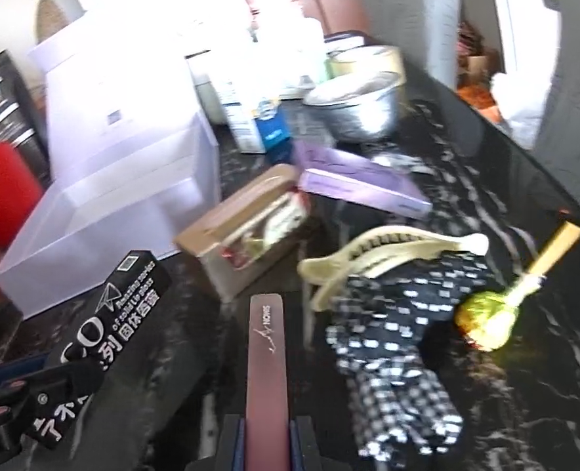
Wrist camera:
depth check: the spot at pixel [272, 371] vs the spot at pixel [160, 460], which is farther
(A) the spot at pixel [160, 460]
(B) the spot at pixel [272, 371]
(A) the spot at pixel [160, 460]
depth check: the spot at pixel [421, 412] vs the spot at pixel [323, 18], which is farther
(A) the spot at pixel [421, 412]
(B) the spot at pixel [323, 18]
(B) the spot at pixel [323, 18]
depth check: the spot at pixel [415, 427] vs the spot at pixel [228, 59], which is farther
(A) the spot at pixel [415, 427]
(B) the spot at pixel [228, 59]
(B) the spot at pixel [228, 59]
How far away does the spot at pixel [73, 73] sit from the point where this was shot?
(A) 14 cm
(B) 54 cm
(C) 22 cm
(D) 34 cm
(B) 54 cm
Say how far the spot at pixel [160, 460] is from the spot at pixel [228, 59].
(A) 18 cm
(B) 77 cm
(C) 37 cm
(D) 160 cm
(C) 37 cm
